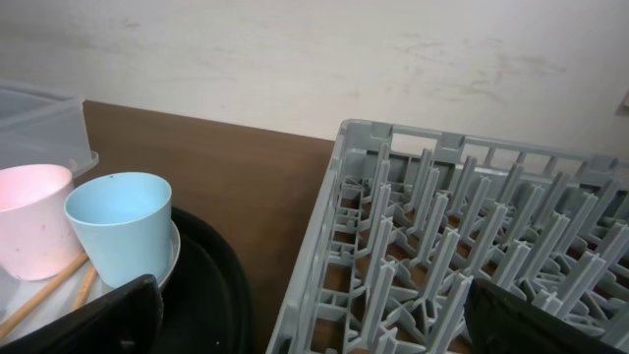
Query: do i go right to grab the blue cup?
Result: No.
Query: Along the gripper's forward direction, how far do the fingertips have left to the blue cup in centimetres?
Result: Approx. 19.2 centimetres.
Query: Is the plate @ <18, 290> rightward of where the gripper currently is?
Result: No.
Query: What's the remaining forward stroke to the plate @ <18, 290> in centimetres?
Result: Approx. 13.6 centimetres.
